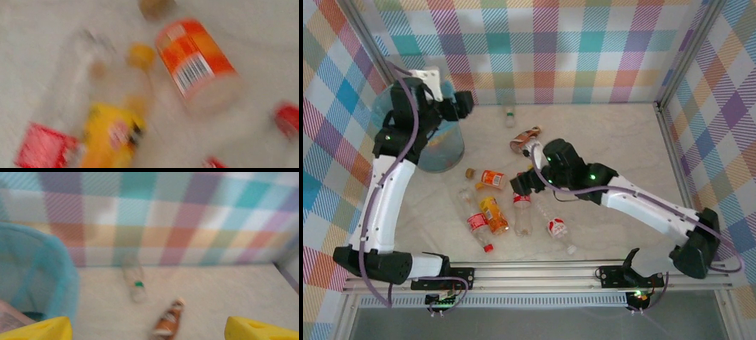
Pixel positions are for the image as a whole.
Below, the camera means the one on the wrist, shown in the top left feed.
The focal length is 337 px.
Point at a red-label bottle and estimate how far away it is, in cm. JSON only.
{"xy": [35, 162], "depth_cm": 32.6}
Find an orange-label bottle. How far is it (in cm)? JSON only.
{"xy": [197, 63], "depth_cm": 31.1}
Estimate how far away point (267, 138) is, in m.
0.321
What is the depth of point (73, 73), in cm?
42.9
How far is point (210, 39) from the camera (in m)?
0.332
